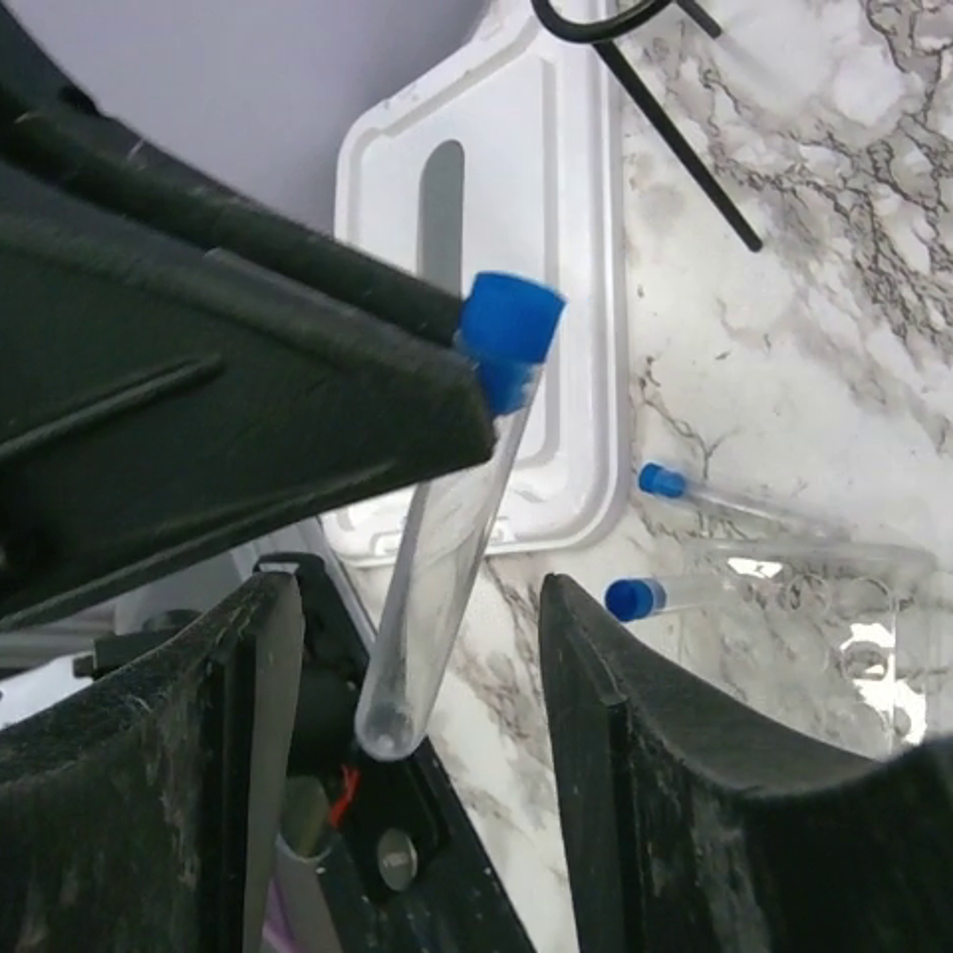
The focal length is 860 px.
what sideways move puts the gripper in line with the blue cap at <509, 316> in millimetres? 13 millimeters to the right
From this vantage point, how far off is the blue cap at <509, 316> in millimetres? approx. 110 millimeters
